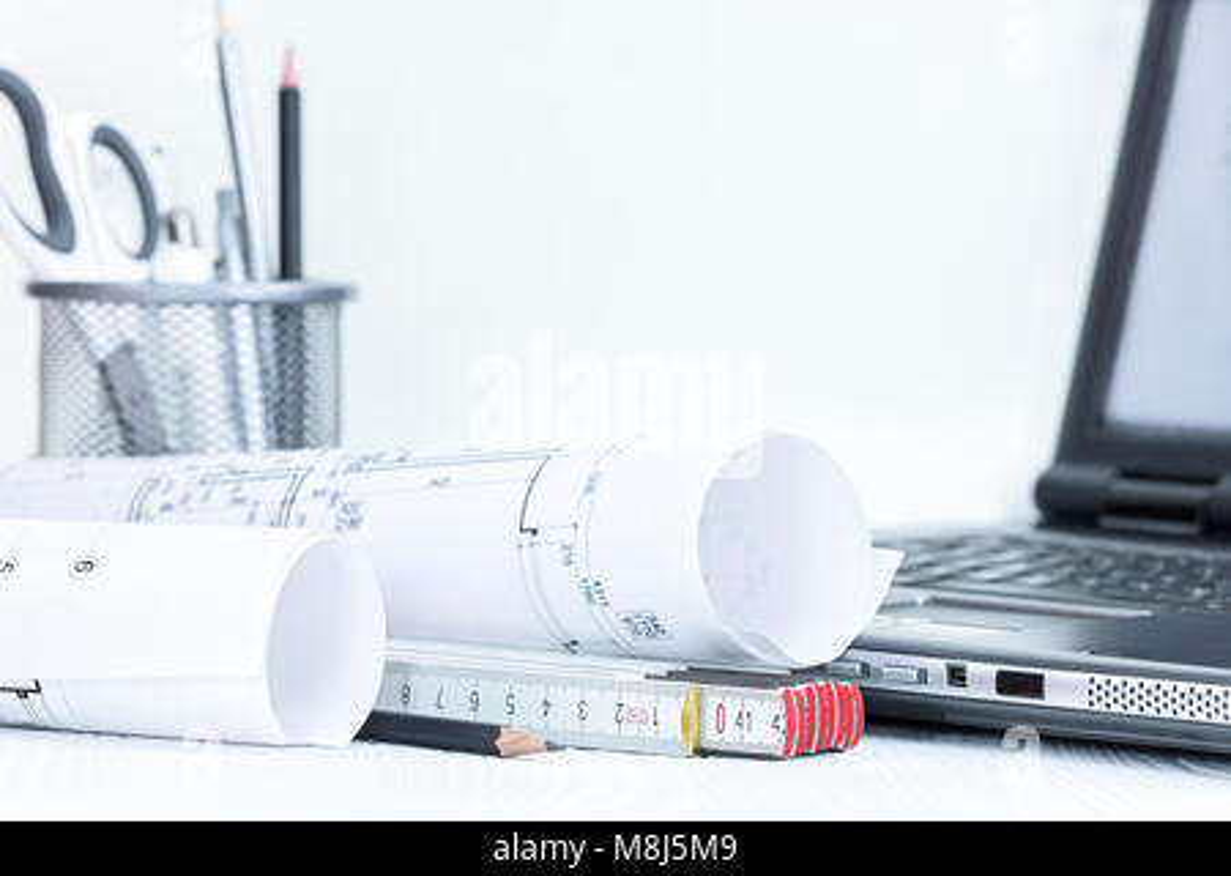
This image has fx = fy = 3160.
Question: What distance separates the scissors handle at (x=138, y=184) from the camera?
Answer: Around 1021 mm

Question: Figure out whether the mesh pencil holder at (x=190, y=368) or point (x=1215, y=121) is nearer the camera.
Answer: The mesh pencil holder at (x=190, y=368)

Question: Judge whether the pencil at (x=291, y=173) lies more than 500 mm away from the camera.
Answer: Yes

Question: Give the depth of the folding ruler at (x=627, y=704) relative to the camera.
Answer: Around 789 mm

Question: What's the camera depth reading for point (x=947, y=357)?
Answer: Around 1210 mm

Question: Tell me if point (x=808, y=628) is beyond 1000 mm from the camera.
Answer: No

Question: Based on this photo, what's the distance between the scissors handle at (x=138, y=184) and the folding ruler at (x=627, y=704)?
Answer: Around 316 mm

